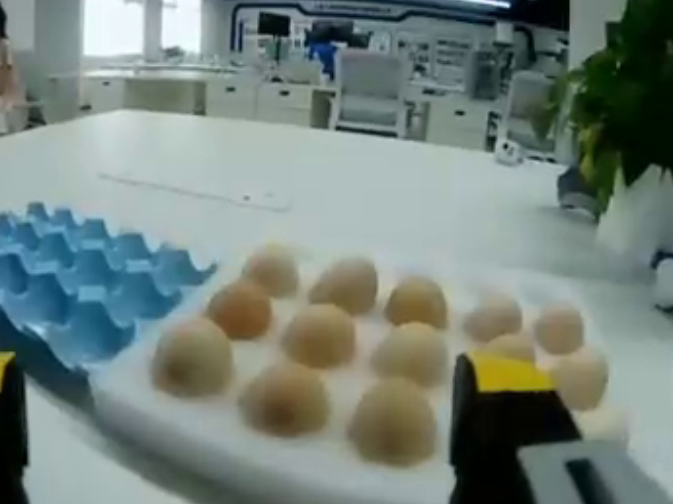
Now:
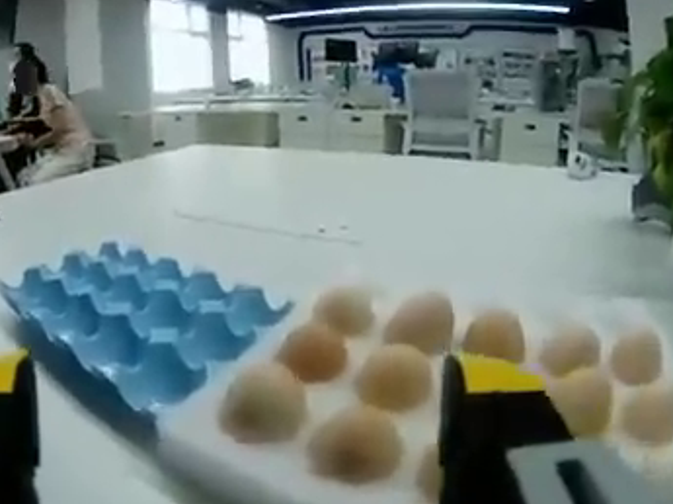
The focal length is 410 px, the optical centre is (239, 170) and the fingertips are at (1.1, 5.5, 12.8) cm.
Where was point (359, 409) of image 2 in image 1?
[287, 365]
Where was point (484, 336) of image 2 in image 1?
[408, 302]
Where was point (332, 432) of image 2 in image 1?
[261, 388]
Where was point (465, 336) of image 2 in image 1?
[388, 301]
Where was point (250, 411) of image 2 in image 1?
[179, 367]
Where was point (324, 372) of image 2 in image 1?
[251, 330]
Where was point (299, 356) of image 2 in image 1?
[226, 315]
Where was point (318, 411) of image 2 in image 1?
[245, 367]
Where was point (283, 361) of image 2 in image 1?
[211, 319]
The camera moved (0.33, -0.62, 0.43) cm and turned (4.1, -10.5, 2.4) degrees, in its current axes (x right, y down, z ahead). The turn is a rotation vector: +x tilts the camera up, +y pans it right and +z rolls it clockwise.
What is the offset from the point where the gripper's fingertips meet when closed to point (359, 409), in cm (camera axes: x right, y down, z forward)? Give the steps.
Same point in image 1: (287, 365)
Lens distortion: too large to triangulate
Depth by eye ≈ 15.2 cm
Right of the camera ≈ 5.3 cm
Down from the camera ≈ 10.4 cm
Offset = (right, down, depth) − fingertips = (5.3, 10.4, 15.2) − (1.1, 5.5, 12.8) = (4.2, 4.9, 2.4) cm
Between the fingers? no
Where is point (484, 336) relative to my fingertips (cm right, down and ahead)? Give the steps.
Same point in image 1: (408, 302)
Lens distortion: too large to triangulate
Depth by eye ≈ 18.6 cm
Right of the camera ≈ 13.7 cm
Down from the camera ≈ 9.3 cm
Offset = (right, down, depth) − fingertips = (13.7, 9.3, 18.6) − (1.1, 5.5, 12.8) = (12.6, 3.8, 5.8) cm
Between the fingers? no
